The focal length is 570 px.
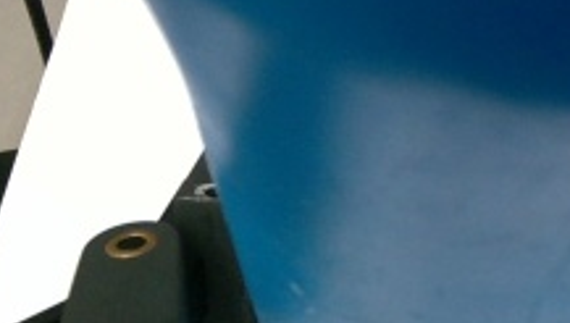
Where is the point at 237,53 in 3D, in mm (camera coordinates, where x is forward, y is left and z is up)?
(46, 4, 9)

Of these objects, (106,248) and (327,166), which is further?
(106,248)

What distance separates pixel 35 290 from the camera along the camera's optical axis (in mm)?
225

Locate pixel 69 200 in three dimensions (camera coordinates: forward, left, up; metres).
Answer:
(0.244, 0.085, -0.015)

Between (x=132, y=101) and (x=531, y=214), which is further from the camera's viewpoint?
(x=132, y=101)

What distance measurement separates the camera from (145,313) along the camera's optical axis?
0.07m

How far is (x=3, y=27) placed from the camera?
127.0 cm

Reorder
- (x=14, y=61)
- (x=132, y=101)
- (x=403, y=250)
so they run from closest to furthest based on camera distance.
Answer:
1. (x=403, y=250)
2. (x=132, y=101)
3. (x=14, y=61)

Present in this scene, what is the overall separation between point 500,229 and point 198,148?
0.21 metres

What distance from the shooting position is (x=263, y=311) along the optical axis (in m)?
0.08

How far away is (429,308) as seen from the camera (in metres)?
0.06

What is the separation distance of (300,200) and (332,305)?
0.72 inches

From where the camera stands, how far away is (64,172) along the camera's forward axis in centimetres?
25.2

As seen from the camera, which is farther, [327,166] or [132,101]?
[132,101]

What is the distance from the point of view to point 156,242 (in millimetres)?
78

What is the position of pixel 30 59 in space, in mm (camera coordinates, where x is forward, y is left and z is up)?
(1210, 510, 210)

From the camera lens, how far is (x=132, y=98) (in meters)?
0.27

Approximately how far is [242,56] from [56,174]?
0.23 meters

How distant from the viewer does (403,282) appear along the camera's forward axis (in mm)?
60

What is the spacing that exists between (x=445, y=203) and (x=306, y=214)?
1.4 centimetres

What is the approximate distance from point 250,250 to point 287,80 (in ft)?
0.10

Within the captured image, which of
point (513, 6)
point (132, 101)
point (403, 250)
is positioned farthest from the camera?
point (132, 101)

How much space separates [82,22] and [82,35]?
0.01 meters
